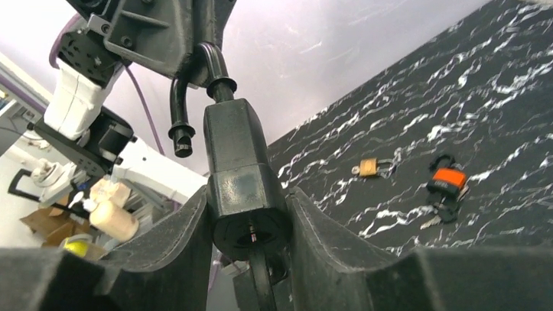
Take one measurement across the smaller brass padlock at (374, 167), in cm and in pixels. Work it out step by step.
Real span ≈ 7.5 cm
Edge pixels: (352, 167), (392, 167)
Span in the image = 392 − 352 = 40 px
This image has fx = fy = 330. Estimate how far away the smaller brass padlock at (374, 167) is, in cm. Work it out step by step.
Distance = focal length × real span ÷ span in the image = 330 × 7.5 ÷ 40 = 61.9 cm
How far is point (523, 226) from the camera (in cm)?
44.5
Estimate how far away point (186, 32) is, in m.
0.161
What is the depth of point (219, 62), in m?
0.162
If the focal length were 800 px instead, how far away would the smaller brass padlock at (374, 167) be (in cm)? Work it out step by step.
Distance = focal length × real span ÷ span in the image = 800 × 7.5 ÷ 40 = 150.0 cm
